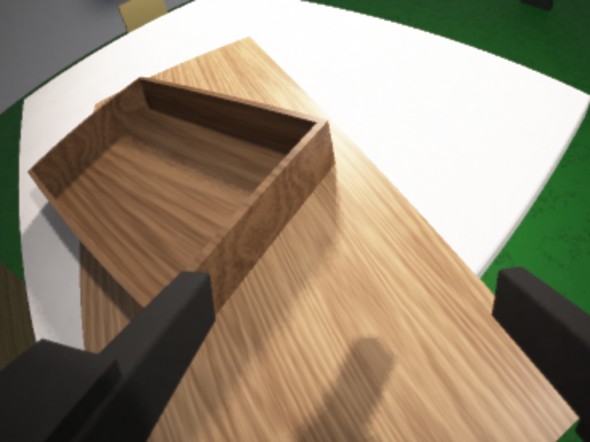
Question: For alignment with pixel (388, 76), would you move the gripper left or right?
Answer: right

Question: For alignment with the tray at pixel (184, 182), would you move the gripper left or right?
Answer: left

Question: For alignment with pixel (487, 198), would you move the gripper left or right?
Answer: right

Question: For alignment with pixel (188, 235), would you move the gripper left or right?
Answer: left

Question: What is the projected distance from the fingertips to the tray along the approach direction? Roughly is fine. Don't use digits.
Answer: eighteen centimetres

